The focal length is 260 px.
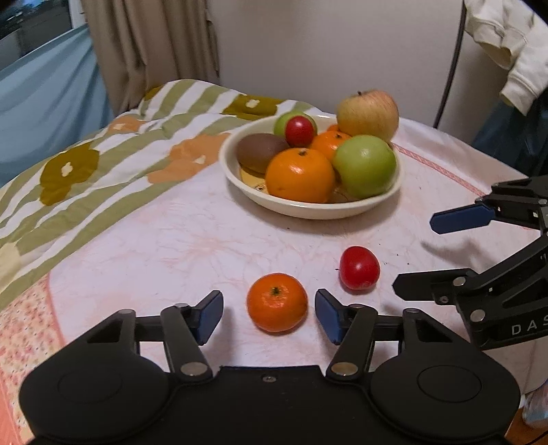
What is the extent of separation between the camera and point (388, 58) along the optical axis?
651 mm

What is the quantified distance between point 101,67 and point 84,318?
120.2 cm

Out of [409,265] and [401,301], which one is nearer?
[401,301]

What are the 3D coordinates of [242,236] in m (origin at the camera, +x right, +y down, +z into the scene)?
(-0.024, -0.002, 0.220)

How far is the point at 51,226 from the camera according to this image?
0.481 metres

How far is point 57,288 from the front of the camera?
0.182 metres

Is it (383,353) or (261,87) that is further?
(261,87)

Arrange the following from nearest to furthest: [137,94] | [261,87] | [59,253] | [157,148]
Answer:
[59,253] → [157,148] → [137,94] → [261,87]

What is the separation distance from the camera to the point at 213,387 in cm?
5.5

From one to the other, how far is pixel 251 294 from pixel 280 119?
0.699 feet

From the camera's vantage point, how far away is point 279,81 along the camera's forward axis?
3.370 ft

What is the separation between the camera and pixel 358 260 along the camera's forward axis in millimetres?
169

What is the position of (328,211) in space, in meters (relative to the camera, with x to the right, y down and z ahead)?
(0.046, -0.021, 0.197)

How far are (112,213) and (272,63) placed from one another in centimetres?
96.1

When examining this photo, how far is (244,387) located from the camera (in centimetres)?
5.6

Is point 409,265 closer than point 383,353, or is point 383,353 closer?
point 383,353

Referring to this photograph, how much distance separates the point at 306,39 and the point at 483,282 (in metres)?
1.087

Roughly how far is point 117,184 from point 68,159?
0.286m

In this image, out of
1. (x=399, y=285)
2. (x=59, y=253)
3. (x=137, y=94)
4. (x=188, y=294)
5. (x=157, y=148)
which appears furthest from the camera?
(x=137, y=94)

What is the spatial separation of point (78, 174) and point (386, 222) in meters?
0.800

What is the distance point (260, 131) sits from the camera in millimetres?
304

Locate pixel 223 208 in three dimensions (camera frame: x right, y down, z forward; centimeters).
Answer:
(-4.5, -2.9, 24.3)

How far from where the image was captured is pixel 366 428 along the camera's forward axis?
40 millimetres
